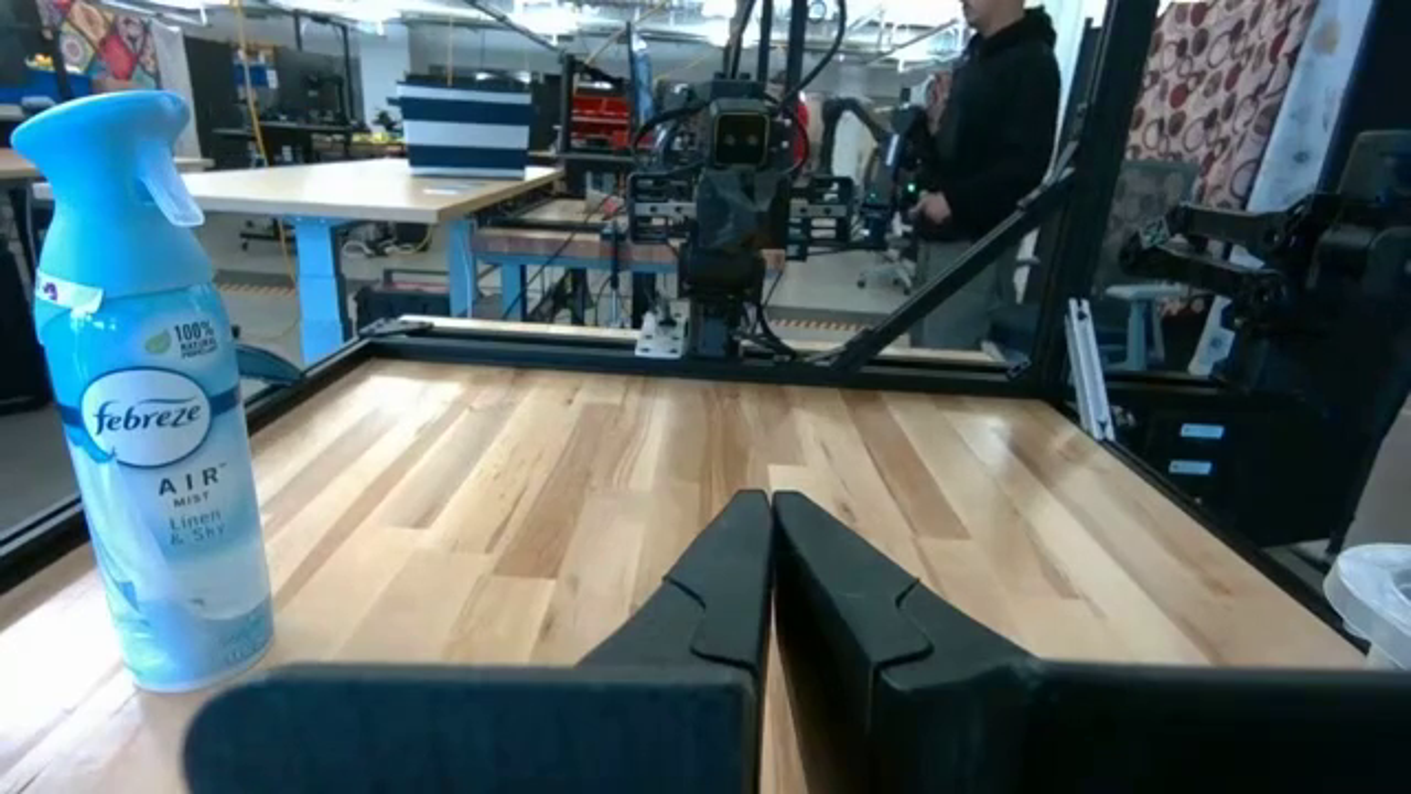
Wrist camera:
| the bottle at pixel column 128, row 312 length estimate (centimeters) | 24.0 |
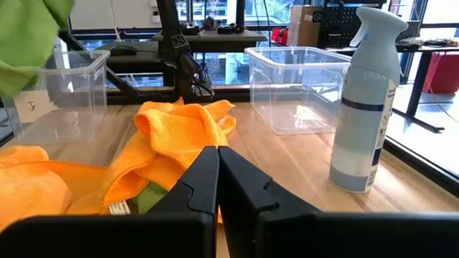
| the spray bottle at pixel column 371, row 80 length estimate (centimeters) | 23.8 |
